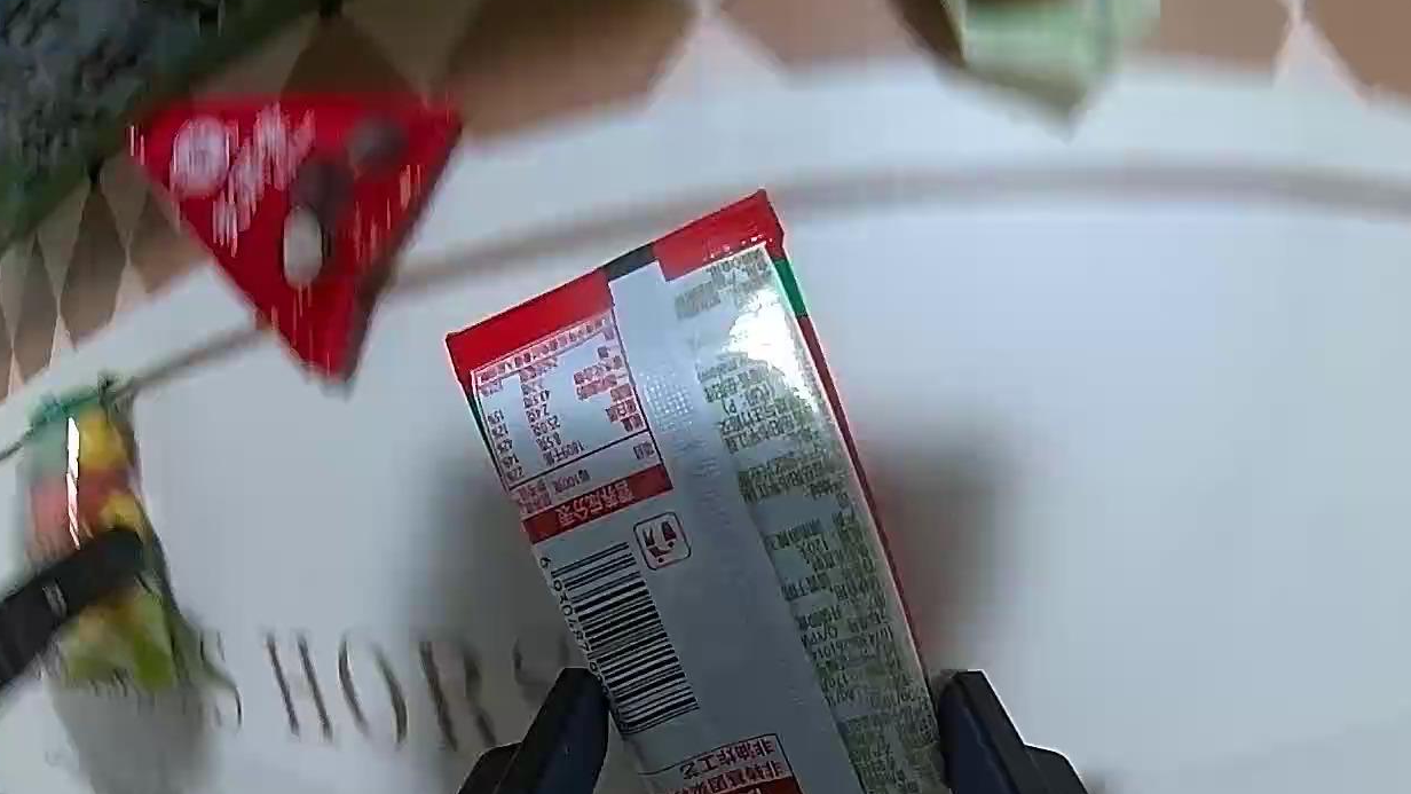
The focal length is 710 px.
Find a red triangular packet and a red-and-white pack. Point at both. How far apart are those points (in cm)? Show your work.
Red triangular packet: at (301, 193), depth ≈ 10.1 cm
Red-and-white pack: at (657, 410), depth ≈ 9.2 cm
Gap across the image ≈ 8.6 cm
Depth gap = 10.1 - 9.2 = 0.9 cm
Straight-line distance = sqrt(gap across the image^2 + depth gap^2) = sqrt(8.6^2 + 0.9^2) = 8.6 cm
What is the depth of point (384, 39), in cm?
9.4
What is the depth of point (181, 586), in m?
0.122
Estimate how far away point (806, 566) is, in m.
0.096
